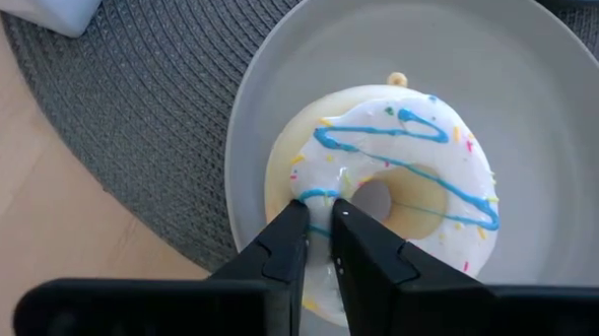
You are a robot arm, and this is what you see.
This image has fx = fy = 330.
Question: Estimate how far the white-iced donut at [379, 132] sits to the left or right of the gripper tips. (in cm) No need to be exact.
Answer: right: 2 centimeters

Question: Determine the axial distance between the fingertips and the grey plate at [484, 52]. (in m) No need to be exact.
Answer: 0.08 meters

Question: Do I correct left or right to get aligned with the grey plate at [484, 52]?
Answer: right

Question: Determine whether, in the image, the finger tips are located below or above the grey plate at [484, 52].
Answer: below

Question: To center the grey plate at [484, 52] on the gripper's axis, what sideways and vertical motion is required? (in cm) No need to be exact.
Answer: right: 10 centimeters, up: 5 centimeters

